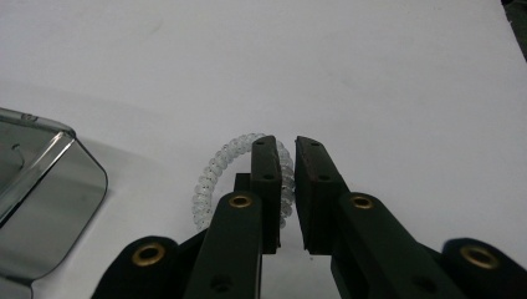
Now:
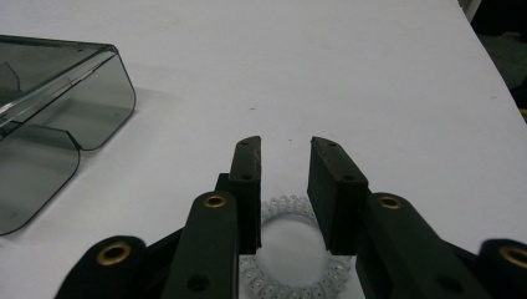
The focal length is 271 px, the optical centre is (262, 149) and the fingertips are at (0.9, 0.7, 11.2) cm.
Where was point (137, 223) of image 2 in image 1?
out of view
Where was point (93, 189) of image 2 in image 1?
out of view
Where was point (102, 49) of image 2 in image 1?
[55, 137]
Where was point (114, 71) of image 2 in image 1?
[76, 161]
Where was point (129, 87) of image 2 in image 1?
[99, 169]
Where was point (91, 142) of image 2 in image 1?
[50, 259]
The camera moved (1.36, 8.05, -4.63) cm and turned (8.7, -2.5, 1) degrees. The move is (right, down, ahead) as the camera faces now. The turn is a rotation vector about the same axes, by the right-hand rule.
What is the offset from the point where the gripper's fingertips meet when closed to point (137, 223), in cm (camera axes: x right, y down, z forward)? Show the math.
Match in image 1: out of view, so can't triangulate
Depth by eye: about 13.8 cm
Right of the camera = (x - centre x) * depth / focal length = (137 - 262) * 13.8 / 271 = -6.4 cm
Down from the camera = (y - centre y) * depth / focal length = (223 - 149) * 13.8 / 271 = 3.8 cm
From the fingertips = (right, down, depth) - fingertips = (-6.4, 3.8, 13.8) - (0.9, 0.7, 11.2) = (-7.3, 3.1, 2.6) cm
Between the fingers? no
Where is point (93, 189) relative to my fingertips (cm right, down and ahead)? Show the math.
Match in image 1: out of view, so can't triangulate
Depth by eye: about 15.5 cm
Right of the camera = (x - centre x) * depth / focal length = (93 - 262) * 15.5 / 271 = -9.7 cm
Down from the camera = (y - centre y) * depth / focal length = (189 - 149) * 15.5 / 271 = 2.3 cm
From the fingertips = (right, down, depth) - fingertips = (-9.7, 2.3, 15.5) - (0.9, 0.7, 11.2) = (-10.6, 1.6, 4.3) cm
Between the fingers? no
